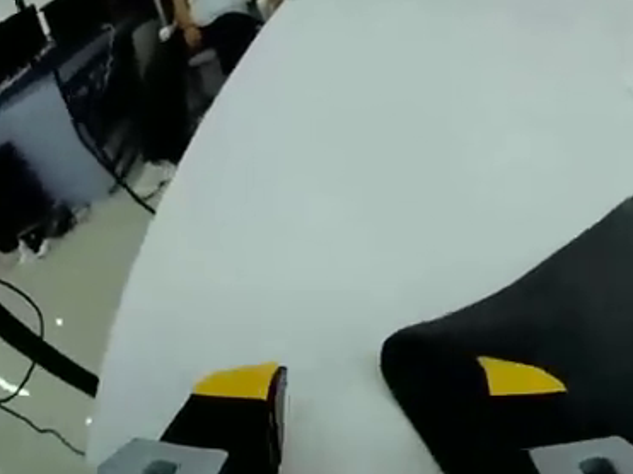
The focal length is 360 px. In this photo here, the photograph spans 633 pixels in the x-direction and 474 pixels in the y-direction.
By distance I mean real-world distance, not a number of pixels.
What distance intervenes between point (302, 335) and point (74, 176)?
1887mm

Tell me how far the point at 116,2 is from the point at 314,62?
2080mm

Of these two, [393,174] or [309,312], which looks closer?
[309,312]

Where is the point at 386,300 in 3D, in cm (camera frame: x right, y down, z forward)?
(3.4, 3.2, 17.5)

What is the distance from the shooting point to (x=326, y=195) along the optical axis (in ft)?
0.771

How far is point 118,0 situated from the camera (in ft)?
5.258

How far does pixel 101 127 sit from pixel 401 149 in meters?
1.794

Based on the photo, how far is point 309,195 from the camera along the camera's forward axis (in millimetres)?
239

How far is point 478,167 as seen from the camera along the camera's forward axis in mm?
220

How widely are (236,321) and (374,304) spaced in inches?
2.87

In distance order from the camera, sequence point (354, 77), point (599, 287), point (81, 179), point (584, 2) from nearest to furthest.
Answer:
point (599, 287)
point (354, 77)
point (584, 2)
point (81, 179)

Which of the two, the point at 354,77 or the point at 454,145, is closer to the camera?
the point at 454,145

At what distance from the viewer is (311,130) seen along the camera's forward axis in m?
0.292

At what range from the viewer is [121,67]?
1.549 m

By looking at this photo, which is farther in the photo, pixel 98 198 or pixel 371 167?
pixel 98 198

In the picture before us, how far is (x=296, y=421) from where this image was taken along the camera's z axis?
145 mm

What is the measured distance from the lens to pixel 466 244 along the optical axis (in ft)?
0.604

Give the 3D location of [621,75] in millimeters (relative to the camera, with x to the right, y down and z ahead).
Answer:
(336, -177, 268)

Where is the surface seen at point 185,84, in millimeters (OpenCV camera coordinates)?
(-688, -739, 1632)

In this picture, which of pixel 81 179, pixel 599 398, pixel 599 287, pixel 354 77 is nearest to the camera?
pixel 599 398

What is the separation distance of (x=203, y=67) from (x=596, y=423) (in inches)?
71.76

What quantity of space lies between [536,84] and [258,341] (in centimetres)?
32.5

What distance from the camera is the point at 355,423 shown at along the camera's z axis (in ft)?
0.456
